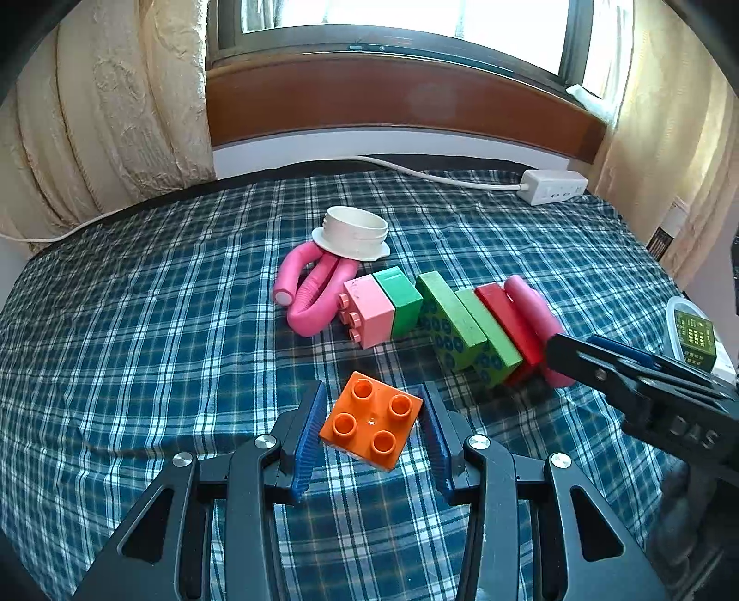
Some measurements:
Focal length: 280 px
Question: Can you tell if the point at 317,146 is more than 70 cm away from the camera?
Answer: No

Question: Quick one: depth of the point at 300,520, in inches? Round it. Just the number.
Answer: 4

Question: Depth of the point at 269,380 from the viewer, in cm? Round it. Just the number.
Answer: 16

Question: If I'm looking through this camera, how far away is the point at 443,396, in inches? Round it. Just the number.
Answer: 6

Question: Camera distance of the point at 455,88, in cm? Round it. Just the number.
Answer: 30

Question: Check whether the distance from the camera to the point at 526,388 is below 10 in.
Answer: Yes

